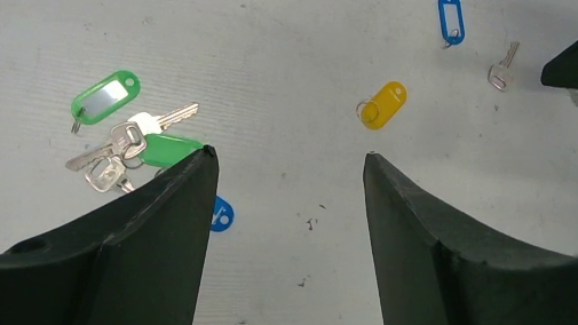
If this photo were printed on thin paper and held up to a light, would the green tag near (167, 150) look to the left or right of the yellow-orange tag near (383, 105) when seen from the back?
Right

Suppose another picture is butted against this photo's left edge. Is the green tag near (167, 150) nearer that shared border than the opposite edge?
Yes

